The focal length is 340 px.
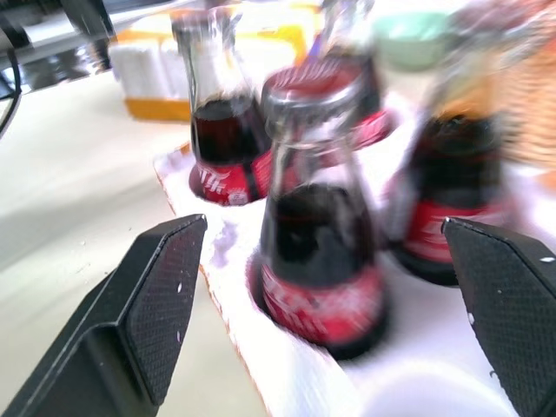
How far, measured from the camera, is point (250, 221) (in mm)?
179

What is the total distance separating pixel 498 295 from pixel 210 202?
150mm

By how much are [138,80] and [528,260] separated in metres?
0.467

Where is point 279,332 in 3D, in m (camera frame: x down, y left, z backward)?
(0.046, -0.001, -0.127)

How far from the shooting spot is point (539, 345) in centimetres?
6.4

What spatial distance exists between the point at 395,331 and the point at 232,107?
0.136m

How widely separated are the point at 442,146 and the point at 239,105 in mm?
102

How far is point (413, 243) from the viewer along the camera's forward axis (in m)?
0.169

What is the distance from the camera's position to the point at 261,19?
446mm

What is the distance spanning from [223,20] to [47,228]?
28.5cm

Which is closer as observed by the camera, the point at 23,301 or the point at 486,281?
the point at 486,281

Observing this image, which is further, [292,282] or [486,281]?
[292,282]

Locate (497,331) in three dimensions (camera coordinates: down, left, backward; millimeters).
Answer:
(28, -50, -78)

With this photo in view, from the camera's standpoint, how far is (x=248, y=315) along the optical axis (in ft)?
0.443

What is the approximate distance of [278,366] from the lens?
0.119 m

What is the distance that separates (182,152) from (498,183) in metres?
0.183

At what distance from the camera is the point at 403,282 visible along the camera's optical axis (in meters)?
0.166

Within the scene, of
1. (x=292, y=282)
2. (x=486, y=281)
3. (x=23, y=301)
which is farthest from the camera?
(x=23, y=301)

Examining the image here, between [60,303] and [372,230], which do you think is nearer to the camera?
[372,230]

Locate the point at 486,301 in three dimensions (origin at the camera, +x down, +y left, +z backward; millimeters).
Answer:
(23, -50, -82)

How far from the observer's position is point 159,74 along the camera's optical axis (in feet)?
1.384

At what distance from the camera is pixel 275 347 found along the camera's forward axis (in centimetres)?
12.4

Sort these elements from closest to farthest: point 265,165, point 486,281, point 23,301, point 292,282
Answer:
point 486,281
point 292,282
point 265,165
point 23,301
